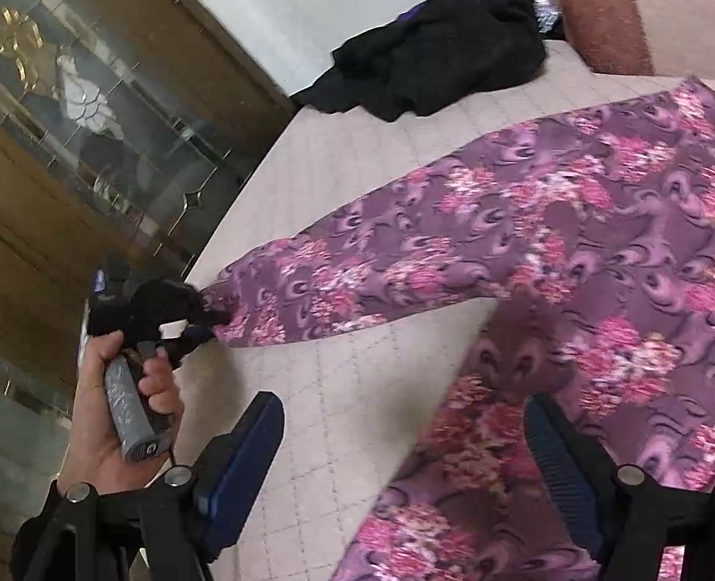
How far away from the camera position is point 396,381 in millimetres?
247

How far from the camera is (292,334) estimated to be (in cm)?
31.8

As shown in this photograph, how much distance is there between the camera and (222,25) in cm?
85.1

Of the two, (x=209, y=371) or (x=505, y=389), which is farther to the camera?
(x=209, y=371)

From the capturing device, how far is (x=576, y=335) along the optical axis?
0.164 meters

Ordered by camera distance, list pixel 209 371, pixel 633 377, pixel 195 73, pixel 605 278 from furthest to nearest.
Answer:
pixel 195 73
pixel 209 371
pixel 605 278
pixel 633 377

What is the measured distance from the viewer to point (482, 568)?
0.131m

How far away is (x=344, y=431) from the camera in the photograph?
0.251m

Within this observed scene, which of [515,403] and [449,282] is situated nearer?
[515,403]

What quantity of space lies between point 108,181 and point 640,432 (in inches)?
41.68

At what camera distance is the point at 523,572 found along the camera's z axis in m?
0.119

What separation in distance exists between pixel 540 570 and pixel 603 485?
0.099 metres

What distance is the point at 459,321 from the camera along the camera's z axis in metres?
0.241

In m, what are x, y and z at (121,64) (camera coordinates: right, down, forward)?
(-0.632, -0.573, 0.719)

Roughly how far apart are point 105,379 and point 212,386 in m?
0.167

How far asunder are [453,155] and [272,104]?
91.2cm

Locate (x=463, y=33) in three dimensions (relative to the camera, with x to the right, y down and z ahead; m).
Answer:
(0.106, -0.280, 0.335)

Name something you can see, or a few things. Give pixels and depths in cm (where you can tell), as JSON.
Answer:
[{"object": "black garment", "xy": [432, 56], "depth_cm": 36.0}, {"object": "pale pink quilted bed", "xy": [338, 411], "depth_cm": 26.2}, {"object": "brown glass-fronted cabinet", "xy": [65, 125]}]
